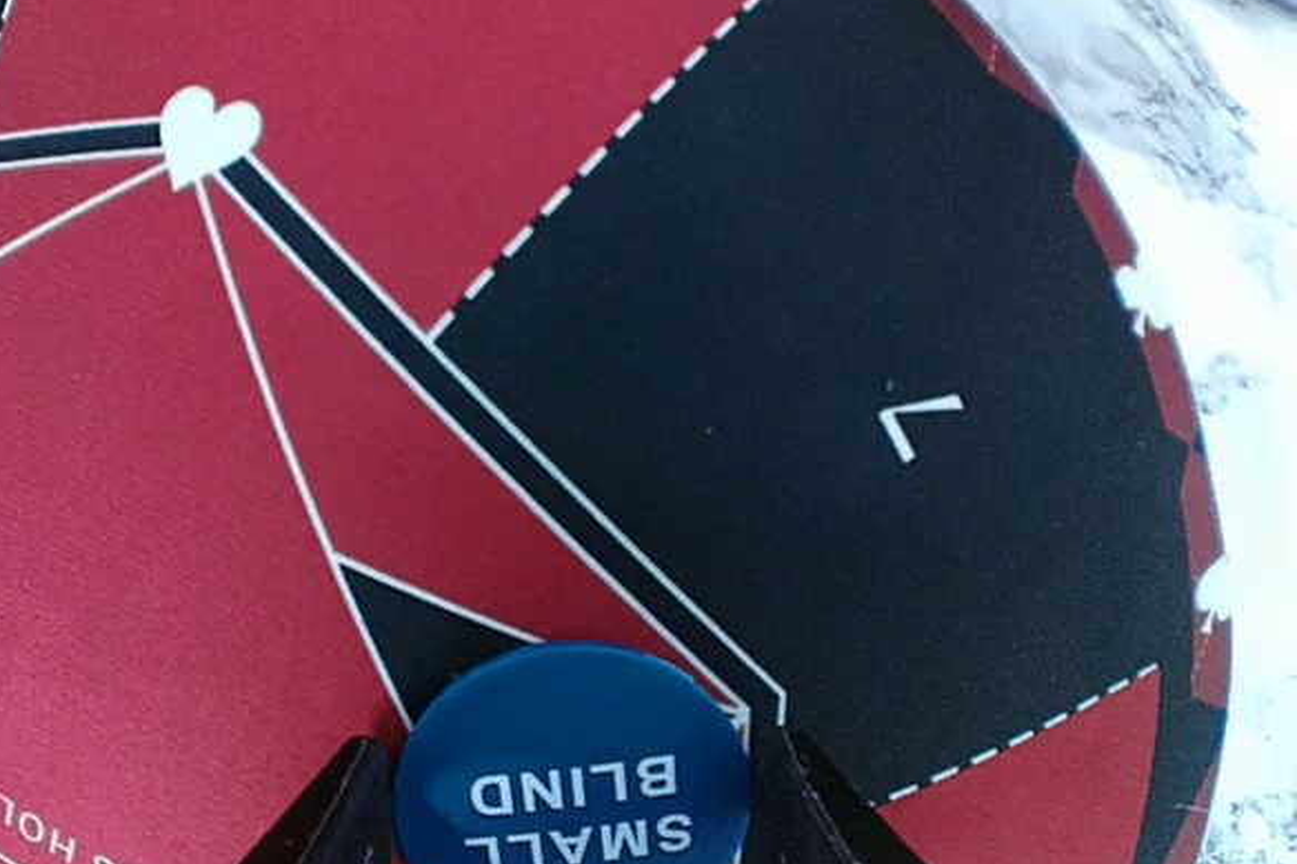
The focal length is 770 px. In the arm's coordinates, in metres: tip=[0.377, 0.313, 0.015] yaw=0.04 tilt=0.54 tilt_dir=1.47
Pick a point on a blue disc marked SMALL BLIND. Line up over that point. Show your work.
Blue disc marked SMALL BLIND: pixel (569, 780)
Spot straight below the gripper: (576, 774)
Gap right in the image ≈ -0.002 m
Gap up in the image ≈ 0.000 m
Image right, in the arm's axes = (cos(yaw), sin(yaw)) = (cos(0.04), sin(0.04)) = (0.999, 0.040)
Image up, in the arm's axes = (-sin(yaw), cos(yaw)) = (-0.040, 0.999)
Move = gap right · image right + gap up · image up = -0.002 · (0.999, 0.040) + 0.000 · (-0.040, 0.999) = (-0.002, 0.000) m
Target = tip + move = (0.377, 0.313) + (-0.002, 0.000) = (0.375, 0.313) m
Distance to move = √((-0.002)² + 0.000²) = 0.002 m
Lined up before the move (within 0.02 m)? 0.002 < 0.02, so yes
